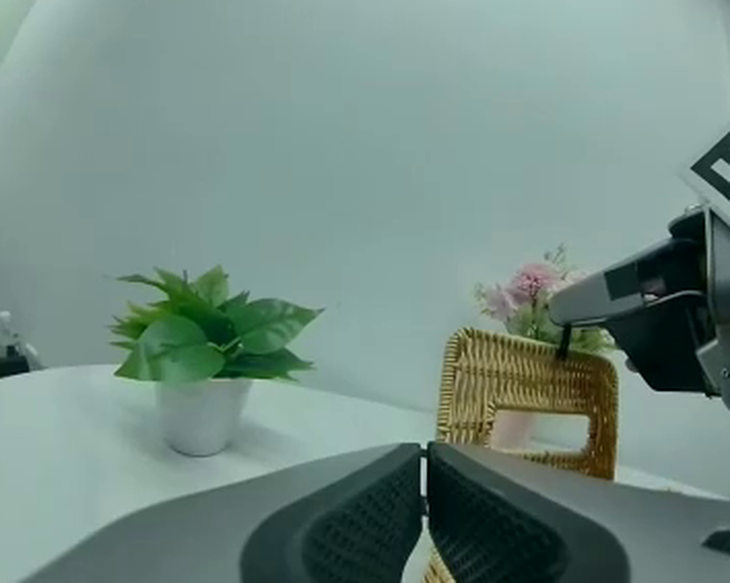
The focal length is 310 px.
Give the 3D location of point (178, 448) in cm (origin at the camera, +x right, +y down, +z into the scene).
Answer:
(-19.9, 16.0, 29.2)

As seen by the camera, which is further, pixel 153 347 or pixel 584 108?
pixel 584 108

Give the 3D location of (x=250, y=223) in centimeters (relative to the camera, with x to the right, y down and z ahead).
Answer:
(-22.4, -13.1, 60.1)

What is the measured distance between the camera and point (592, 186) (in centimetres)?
47.5

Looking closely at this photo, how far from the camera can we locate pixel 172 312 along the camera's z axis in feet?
0.883

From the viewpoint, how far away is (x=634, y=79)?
0.443 m

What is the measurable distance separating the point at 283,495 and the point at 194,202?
692mm

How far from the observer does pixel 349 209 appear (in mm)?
564

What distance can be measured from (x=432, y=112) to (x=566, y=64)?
0.316 metres

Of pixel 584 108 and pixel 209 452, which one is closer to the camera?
pixel 209 452

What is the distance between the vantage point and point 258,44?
603 millimetres

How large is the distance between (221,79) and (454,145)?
1.791 feet

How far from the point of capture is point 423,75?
0.534 m

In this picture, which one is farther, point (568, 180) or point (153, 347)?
point (568, 180)

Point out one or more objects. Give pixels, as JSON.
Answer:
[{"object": "lid", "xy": [524, 402]}]

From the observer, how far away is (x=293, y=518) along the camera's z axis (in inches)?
2.41

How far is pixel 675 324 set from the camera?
0.419 ft

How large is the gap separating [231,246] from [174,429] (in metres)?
0.399
